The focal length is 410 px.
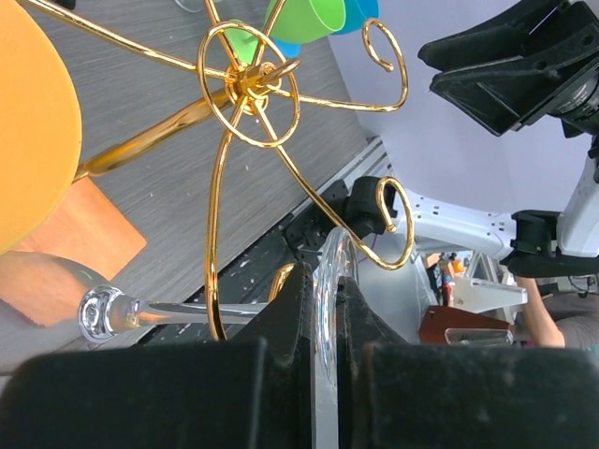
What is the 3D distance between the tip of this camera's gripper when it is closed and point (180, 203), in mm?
405

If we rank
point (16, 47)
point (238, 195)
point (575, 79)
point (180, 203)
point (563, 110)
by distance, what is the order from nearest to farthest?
point (16, 47)
point (575, 79)
point (563, 110)
point (180, 203)
point (238, 195)

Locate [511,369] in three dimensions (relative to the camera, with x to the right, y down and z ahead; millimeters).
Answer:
(17, 12, 31)

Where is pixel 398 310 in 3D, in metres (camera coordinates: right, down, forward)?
(0.223, 0.192, 0.890)

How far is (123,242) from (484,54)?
1.290 feet

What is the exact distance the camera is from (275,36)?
0.57 meters

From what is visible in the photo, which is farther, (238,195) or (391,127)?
(391,127)

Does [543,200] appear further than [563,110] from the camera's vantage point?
Yes

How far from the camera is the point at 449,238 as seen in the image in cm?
62.3

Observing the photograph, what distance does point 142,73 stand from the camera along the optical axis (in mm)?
502

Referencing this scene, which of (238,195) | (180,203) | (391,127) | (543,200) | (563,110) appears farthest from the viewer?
(391,127)

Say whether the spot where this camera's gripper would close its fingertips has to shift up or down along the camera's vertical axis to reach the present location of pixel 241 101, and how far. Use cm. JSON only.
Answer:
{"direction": "up", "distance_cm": 7.5}

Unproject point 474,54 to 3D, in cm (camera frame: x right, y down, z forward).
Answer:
(14.8, -14.4, 32.9)

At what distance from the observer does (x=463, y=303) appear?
108.0cm

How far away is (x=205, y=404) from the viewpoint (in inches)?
1.47

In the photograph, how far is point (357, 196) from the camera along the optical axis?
62.0cm

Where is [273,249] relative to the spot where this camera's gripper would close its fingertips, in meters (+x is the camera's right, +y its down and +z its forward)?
(-0.049, 0.019, 0.480)

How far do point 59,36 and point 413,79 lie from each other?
0.61 m

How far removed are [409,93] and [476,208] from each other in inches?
11.66

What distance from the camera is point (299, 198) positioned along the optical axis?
686 millimetres

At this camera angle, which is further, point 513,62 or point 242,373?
point 513,62

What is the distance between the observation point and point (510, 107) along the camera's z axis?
317mm

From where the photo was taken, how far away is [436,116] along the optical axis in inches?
32.32

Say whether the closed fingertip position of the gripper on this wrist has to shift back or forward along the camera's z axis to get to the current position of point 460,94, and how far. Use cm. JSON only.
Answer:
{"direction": "forward", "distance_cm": 17.0}

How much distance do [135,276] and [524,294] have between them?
3.136 ft

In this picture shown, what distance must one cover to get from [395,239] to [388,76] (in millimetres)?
350

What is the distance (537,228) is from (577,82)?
344 millimetres
